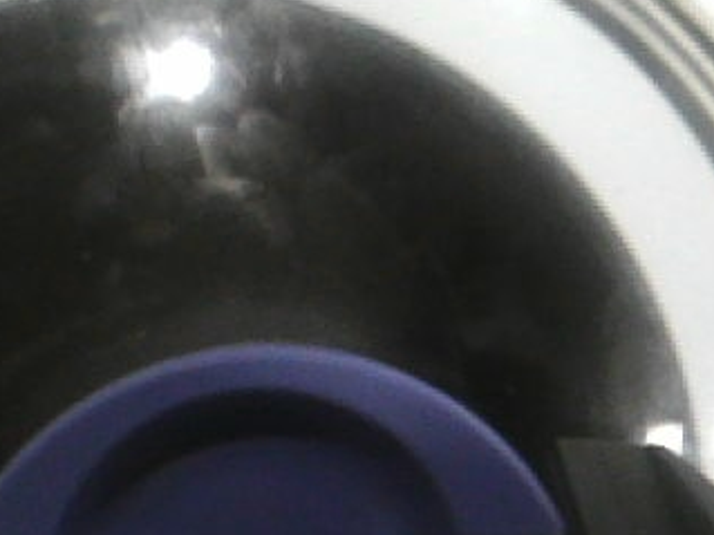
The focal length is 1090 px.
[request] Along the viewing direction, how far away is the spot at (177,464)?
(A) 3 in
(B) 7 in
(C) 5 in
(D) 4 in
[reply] (D) 4 in
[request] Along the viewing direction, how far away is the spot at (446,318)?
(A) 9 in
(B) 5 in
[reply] (A) 9 in
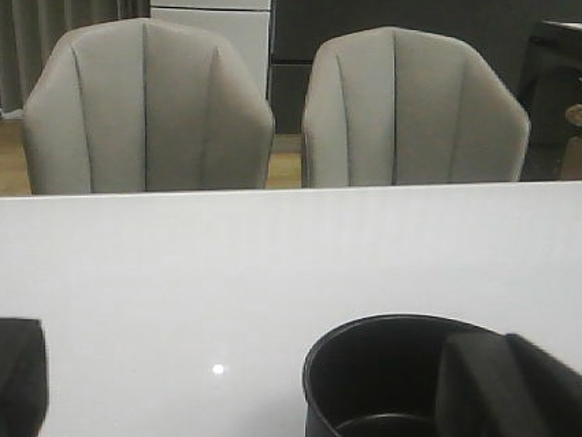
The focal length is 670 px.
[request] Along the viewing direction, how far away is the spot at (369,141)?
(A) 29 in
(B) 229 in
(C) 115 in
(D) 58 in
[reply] (D) 58 in
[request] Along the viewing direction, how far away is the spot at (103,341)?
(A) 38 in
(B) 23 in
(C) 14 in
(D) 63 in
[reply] (B) 23 in
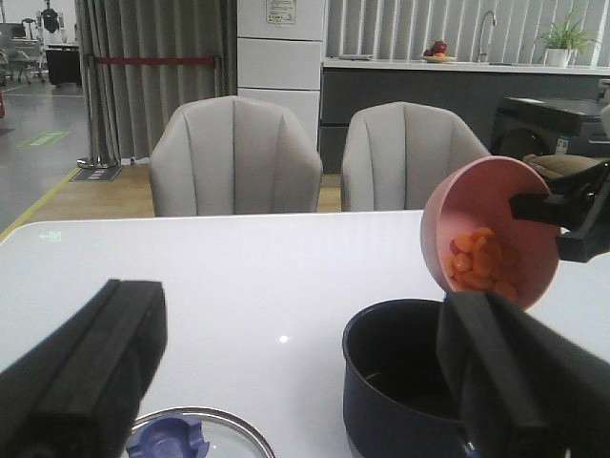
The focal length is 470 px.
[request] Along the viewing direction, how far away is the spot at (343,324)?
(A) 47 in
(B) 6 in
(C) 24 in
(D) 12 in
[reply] (C) 24 in
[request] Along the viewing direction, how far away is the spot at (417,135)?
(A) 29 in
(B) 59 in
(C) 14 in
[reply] (B) 59 in
